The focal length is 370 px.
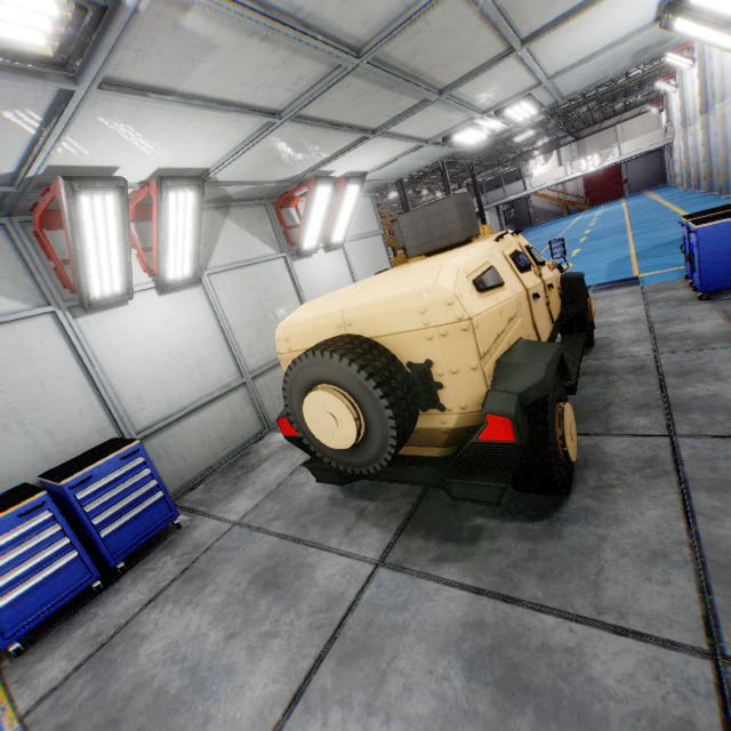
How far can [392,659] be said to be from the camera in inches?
88.0

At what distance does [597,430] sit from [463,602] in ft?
7.57

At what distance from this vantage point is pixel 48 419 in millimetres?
4277

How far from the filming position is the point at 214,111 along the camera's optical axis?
3.40 meters

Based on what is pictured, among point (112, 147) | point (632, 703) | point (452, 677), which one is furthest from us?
point (112, 147)

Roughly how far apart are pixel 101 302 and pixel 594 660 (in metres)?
5.83

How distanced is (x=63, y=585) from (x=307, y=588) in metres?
2.59

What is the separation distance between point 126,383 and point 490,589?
495cm

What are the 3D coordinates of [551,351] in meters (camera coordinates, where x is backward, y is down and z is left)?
(-2.82, -0.11, -1.43)

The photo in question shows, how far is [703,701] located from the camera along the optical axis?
1.64m

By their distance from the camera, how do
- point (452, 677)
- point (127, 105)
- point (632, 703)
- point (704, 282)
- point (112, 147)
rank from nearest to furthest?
1. point (632, 703)
2. point (452, 677)
3. point (127, 105)
4. point (112, 147)
5. point (704, 282)

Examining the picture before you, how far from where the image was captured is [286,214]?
24.9 feet

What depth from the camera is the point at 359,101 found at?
434 cm

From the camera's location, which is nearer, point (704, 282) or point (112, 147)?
point (112, 147)

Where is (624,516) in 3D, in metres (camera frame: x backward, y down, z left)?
(-2.66, 1.10, -1.88)

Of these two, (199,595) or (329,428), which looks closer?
(329,428)

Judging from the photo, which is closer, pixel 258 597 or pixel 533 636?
pixel 533 636

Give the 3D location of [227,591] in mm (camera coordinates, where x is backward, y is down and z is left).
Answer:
(-3221, 1988, 1213)

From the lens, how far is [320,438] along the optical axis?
2707mm

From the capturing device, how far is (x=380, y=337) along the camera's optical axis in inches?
105

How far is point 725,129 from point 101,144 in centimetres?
2417

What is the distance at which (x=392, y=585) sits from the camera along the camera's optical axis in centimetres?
274

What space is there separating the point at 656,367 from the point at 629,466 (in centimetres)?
208
